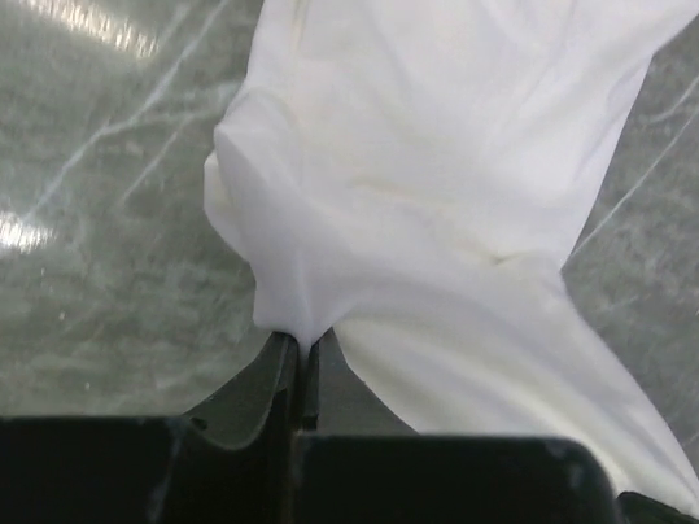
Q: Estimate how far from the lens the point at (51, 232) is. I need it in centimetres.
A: 25.6
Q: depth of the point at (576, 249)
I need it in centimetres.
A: 39.1
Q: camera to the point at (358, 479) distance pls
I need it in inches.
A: 1.2
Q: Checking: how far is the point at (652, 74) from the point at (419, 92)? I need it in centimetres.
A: 19.7
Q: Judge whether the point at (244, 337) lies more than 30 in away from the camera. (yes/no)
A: no
